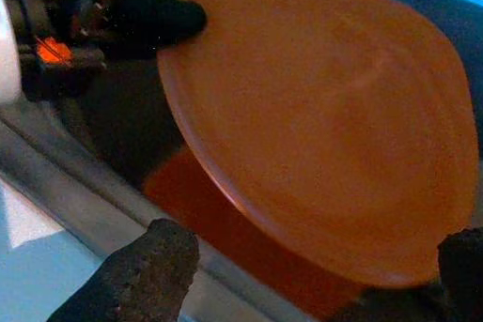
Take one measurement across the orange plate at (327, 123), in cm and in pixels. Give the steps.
Physical size ≈ 19.6 cm
Edge pixels: (159, 62), (475, 177)
Apparent size = sqrt((475 - 159)^2 + (177 - 62)^2) = 336 px
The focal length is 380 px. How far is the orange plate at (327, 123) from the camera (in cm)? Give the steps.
Distance from the camera = focal length * physical size / apparent size = 380 * 19.6 / 336 = 22.2 cm
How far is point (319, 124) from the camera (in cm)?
22.6
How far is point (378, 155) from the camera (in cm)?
23.1
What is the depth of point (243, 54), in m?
0.234
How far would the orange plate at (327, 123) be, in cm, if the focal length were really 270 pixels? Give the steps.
Distance from the camera = focal length * physical size / apparent size = 270 * 19.6 / 336 = 15.8 cm
